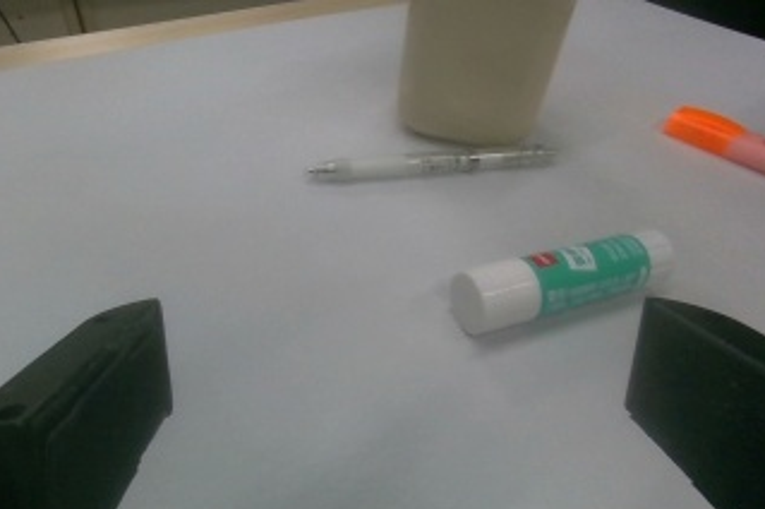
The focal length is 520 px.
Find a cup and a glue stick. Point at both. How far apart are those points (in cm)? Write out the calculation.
Cup: pixel (483, 44), depth ≈ 26.3 cm
Glue stick: pixel (514, 291), depth ≈ 19.7 cm
Offset across the image ≈ 12.5 cm
Depth offset = 26.3 − 19.7 = 6.6 cm
Distance = √(offset across the image² + depth offset²) = √(12.5² + 6.6²) = 14.1 cm
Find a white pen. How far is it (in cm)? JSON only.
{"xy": [466, 162], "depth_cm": 28.7}
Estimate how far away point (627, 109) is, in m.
0.36
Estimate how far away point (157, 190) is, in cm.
26.3
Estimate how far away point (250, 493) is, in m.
0.16
